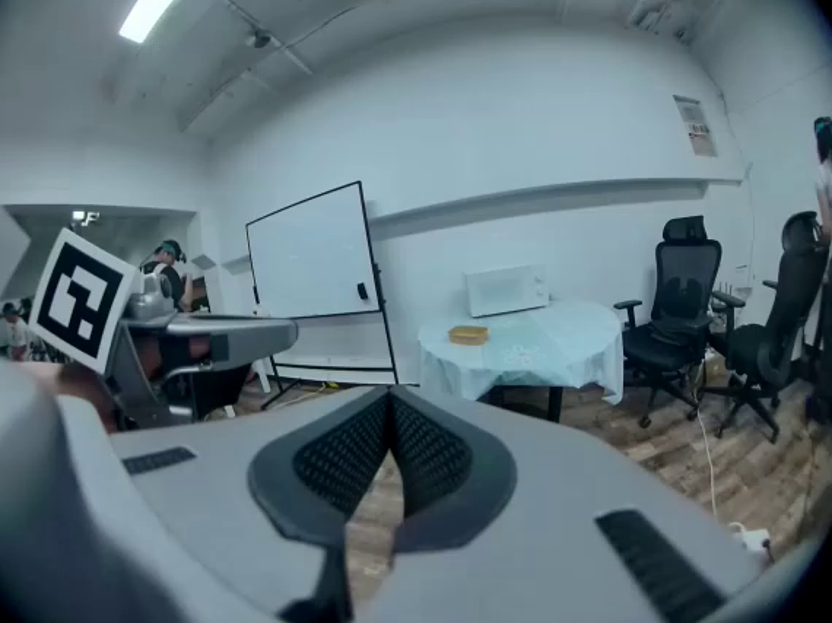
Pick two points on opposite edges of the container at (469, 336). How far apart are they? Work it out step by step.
Physical size ≈ 16.6 cm
Edge pixels: (448, 335), (488, 335)
Size in pixels = 488 − 448 = 40 px
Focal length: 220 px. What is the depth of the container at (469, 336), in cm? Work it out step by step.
Distance from the camera = focal length × physical size / size in pixels = 220 × 16.6 / 40 = 91.3 cm
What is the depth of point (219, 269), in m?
2.183
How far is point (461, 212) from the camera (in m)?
1.509
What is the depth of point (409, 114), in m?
1.383
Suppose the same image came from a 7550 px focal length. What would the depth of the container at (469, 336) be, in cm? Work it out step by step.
Distance from the camera = focal length × physical size / size in pixels = 7550 × 16.6 / 40 = 3133.3 cm
